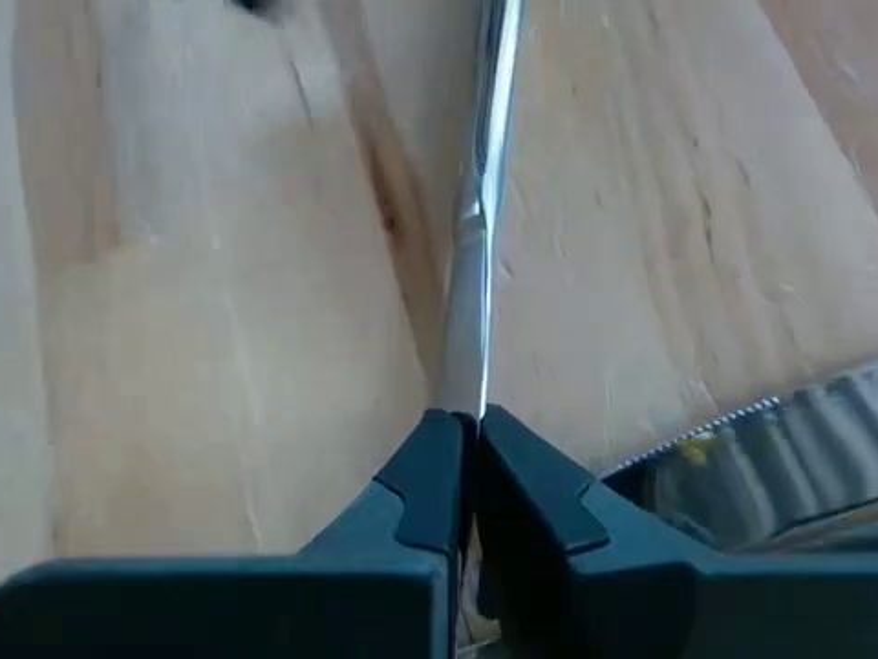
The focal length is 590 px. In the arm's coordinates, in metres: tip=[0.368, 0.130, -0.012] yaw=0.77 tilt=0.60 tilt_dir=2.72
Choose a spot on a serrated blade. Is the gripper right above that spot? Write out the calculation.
Serrated blade: pixel (853, 431)
Going straight down, the gripper lands at: (470, 432)
Offset right in the image ≈ 0.062 m
Offset up in the image ≈ 0.000 m
Image right, in the arm's axes = (cos(yaw), sin(yaw)) = (cos(0.77), sin(0.77)) = (0.718, 0.696)
Image up, in the arm's axes = (-sin(yaw), cos(yaw)) = (-0.696, 0.718)
Move = offset right × image right + offset up × image up = 0.062 × (0.718, 0.696) + 0.000 × (-0.696, 0.718) = (0.045, 0.043) m
Target = tip + move = (0.368, 0.130) + (0.045, 0.043) = (0.413, 0.173) m
Length of the move = √(0.045² + 0.043²) = 0.062 m
Lined up (within 0.02 m)? 0.062 ≥ 0.02, so no
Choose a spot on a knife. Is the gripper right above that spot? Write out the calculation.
Knife: pixel (467, 367)
Going straight down, the gripper lands at: (470, 432)
Offset right in the image ≈ -0.001 m
Offset up in the image ≈ 0.012 m
Image right, in the arm's axes = (cos(yaw), sin(yaw)) = (cos(0.77), sin(0.77)) = (0.718, 0.696)
Image up, in the arm's axes = (-sin(yaw), cos(yaw)) = (-0.696, 0.718)
Move = offset right × image right + offset up × image up = -0.001 × (0.718, 0.696) + 0.012 × (-0.696, 0.718) = (-0.009, 0.008) m
Target = tip + move = (0.368, 0.130) + (-0.009, 0.008) = (0.359, 0.138) m
Length of the move = √((-0.009)² + 0.008²) = 0.012 m
Lined up (within 0.02 m)? 0.012 < 0.02, so yes
